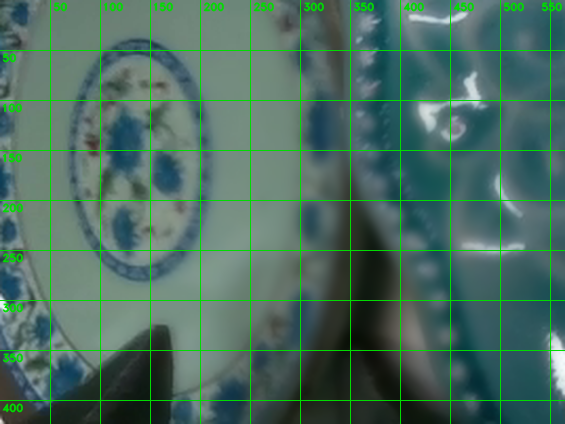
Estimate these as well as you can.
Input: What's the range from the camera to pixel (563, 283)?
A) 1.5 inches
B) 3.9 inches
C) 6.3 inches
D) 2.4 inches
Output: B
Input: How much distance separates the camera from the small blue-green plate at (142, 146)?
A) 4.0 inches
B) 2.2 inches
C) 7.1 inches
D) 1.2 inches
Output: C
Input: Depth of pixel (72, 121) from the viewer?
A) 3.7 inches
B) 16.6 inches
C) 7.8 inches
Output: C
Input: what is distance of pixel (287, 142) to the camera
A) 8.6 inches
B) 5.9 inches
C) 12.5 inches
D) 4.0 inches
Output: B
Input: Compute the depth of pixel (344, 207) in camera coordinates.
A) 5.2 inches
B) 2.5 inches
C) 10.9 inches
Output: A
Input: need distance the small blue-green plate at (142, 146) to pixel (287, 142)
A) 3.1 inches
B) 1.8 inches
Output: B
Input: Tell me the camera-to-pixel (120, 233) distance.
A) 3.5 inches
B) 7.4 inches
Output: B
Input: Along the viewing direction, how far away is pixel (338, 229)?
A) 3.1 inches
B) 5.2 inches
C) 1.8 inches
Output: B
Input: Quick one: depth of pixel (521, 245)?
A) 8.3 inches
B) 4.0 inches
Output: B
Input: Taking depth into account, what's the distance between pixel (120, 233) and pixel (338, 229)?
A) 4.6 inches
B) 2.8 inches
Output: B
